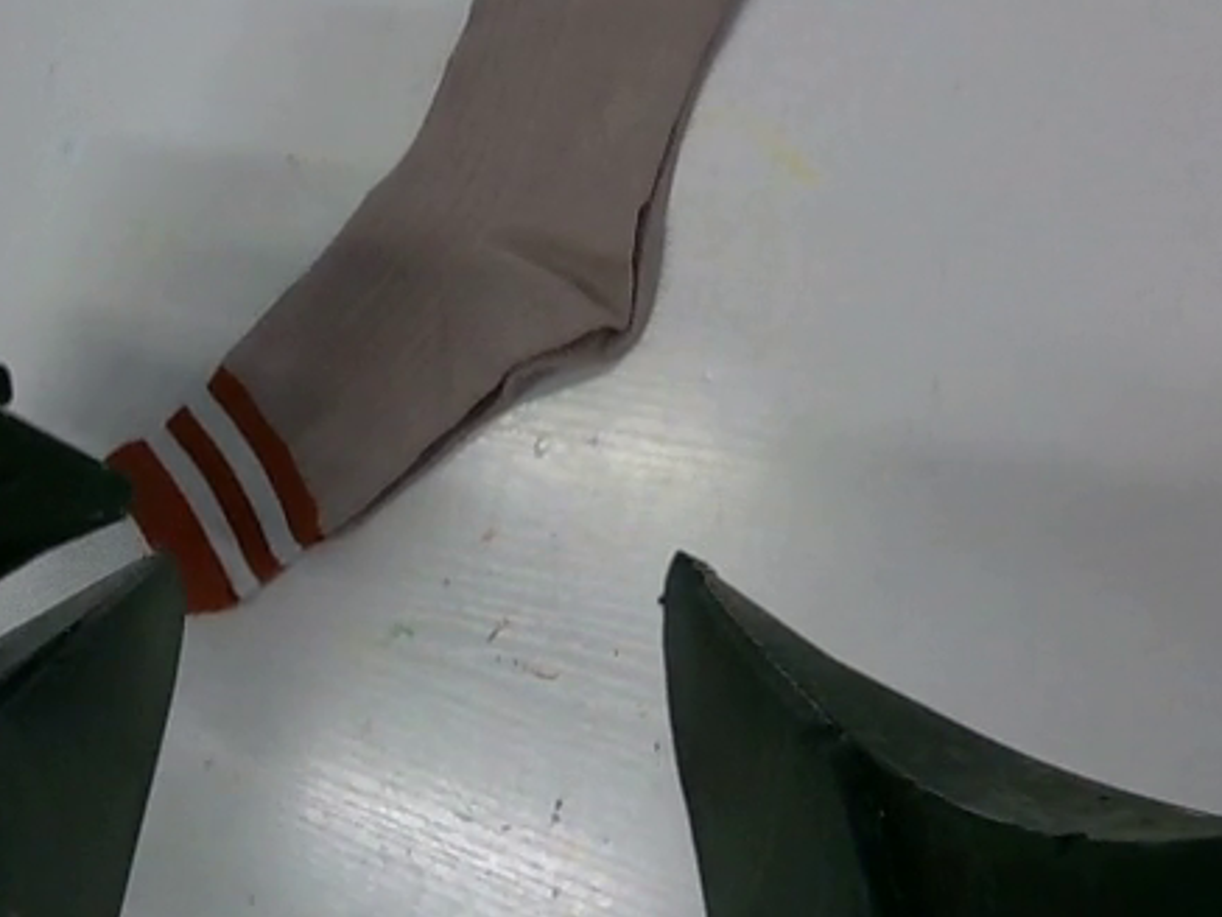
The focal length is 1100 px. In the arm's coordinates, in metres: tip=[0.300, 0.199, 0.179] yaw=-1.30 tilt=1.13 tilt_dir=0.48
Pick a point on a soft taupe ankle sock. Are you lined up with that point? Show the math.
Soft taupe ankle sock: at (493, 264)
Spot straight below the gripper: (692, 641)
Error right in the image ≈ -0.055 m
Error up in the image ≈ 0.114 m
Image right, in the arm's axes = (cos(yaw), sin(yaw)) = (cos(-1.30), sin(-1.30)) = (0.267, -0.964)
Image up, in the arm's axes = (-sin(yaw), cos(yaw)) = (0.964, 0.267)
Move = error right · image right + error up · image up = -0.055 · (0.267, -0.964) + 0.114 · (0.964, 0.267) = (0.095, 0.083) m
Goal = tip + move = (0.300, 0.199) + (0.095, 0.083) = (0.395, 0.282) m
Length of the move = √(0.095² + 0.083²) = 0.126 m
Lined up (within 0.02 m)? 0.126 ≥ 0.02, so no
